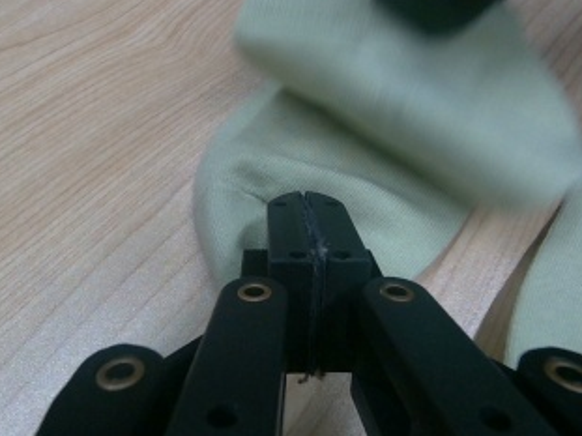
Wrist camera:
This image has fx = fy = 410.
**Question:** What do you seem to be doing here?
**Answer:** Handling or folding pale green fabric

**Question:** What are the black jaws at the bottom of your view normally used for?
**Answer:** Gripping and holding things

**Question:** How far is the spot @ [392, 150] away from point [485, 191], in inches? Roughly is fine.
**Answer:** Around 1 in

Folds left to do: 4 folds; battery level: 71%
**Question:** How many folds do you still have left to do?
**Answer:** I have 4 folds left to do.

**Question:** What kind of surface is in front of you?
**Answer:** It is a light surface with a wood-grain pattern.

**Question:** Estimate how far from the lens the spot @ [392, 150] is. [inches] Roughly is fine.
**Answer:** Around 4 in

